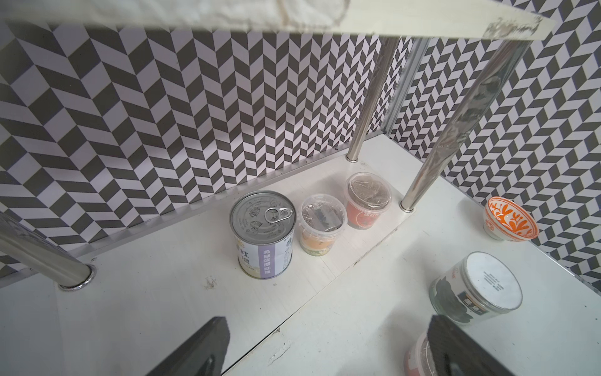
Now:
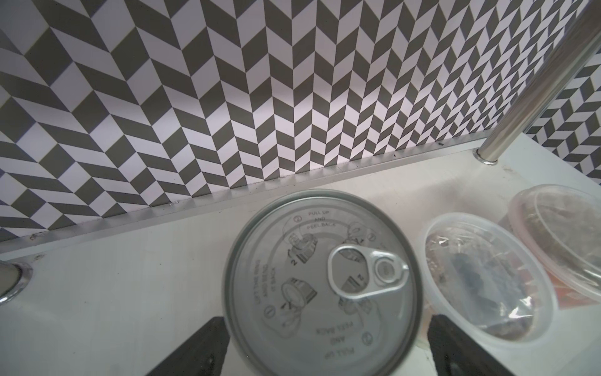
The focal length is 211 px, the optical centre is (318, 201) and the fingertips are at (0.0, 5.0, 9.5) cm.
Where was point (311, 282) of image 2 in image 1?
[260, 221]
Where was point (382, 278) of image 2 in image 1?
[283, 215]
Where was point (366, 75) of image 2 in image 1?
[274, 117]
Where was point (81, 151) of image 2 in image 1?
[126, 181]
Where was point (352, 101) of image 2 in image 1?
[268, 133]
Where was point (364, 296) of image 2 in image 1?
[277, 221]
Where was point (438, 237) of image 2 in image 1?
[308, 205]
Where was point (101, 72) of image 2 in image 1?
[149, 134]
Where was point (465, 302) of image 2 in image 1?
[318, 225]
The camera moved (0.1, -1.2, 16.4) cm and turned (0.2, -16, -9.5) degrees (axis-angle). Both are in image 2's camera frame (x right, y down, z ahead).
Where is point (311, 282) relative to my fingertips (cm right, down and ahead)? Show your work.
Same point in image 1: (260, 221)
Lens distortion: small
Corrected for the turn = (260, 221) rotated by (-0.2, 16, 9.5) degrees = (318, 216)
Shift in y = 216 - 282 = -66 px
Pixels from centre = 216 - 201 = 15 px
Depth = (focal length × move down - pixels from centre × move ahead) / shift = (211 × (-1.2) - 15 × 16.4) / (-66) = (-253.2 - 246) / (-66) = -499.2 / (-66) = 7.6 cm
Right of the camera ≈ -0.2 cm
Down from the camera ≈ 2.7 cm
Offset = (right, down, depth) - fingertips = (-0.2, 2.7, 7.6) - (0.0, 5.0, 9.5) = (-0.2, -2.3, -1.9) cm
Between the fingers? no
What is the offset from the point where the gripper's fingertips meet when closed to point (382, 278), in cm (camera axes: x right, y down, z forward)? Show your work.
Same point in image 1: (283, 215)
Lens distortion: small
Corrected for the turn = (283, 215) rotated by (-0.2, 16, 9.5) degrees = (340, 215)
Shift in y = 215 - 278 = -63 px
Pixels from centre = 215 - 201 = 14 px
Depth = (focal length × move down - pixels from centre × move ahead) / shift = (211 × (-1.2) - 14 × 16.4) / (-63) = (-253.2 - 229.6) / (-63) = -482.8 / (-63) = 7.7 cm
Right of the camera ≈ 2.3 cm
Down from the camera ≈ 2.6 cm
Offset = (right, down, depth) - fingertips = (2.3, 2.6, 7.7) - (0.0, 5.0, 9.5) = (2.3, -2.4, -1.8) cm
Between the fingers? no
